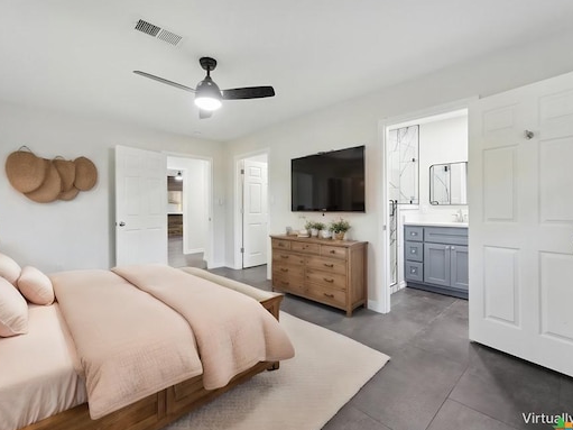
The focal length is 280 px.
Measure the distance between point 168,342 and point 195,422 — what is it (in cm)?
60

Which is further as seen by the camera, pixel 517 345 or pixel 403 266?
pixel 403 266

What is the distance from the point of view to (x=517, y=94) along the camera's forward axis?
2.12 m

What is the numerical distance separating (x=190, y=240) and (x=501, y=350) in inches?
272

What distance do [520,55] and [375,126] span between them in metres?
1.34

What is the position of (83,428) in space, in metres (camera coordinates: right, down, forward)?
(-0.91, 0.95, 1.27)

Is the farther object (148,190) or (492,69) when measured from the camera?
(148,190)

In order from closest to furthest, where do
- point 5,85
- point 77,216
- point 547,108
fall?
1. point 547,108
2. point 5,85
3. point 77,216

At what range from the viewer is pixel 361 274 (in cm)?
327

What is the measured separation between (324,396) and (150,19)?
282 centimetres

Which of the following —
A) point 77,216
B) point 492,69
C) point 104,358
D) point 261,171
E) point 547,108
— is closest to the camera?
point 104,358

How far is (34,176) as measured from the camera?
3527 mm

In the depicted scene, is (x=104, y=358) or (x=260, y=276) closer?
(x=104, y=358)

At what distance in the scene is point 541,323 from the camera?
6.79 feet

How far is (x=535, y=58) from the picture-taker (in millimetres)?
2166

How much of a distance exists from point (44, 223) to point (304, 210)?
347 centimetres

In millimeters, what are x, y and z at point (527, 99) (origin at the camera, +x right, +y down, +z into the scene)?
(1842, -885, 2073)

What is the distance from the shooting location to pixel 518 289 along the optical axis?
2.17 m

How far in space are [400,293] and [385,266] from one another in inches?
37.9

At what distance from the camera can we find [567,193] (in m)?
1.92

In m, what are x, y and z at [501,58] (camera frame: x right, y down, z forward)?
(1.84, -1.33, 2.31)

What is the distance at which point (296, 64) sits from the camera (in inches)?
100

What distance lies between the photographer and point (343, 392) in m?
1.84
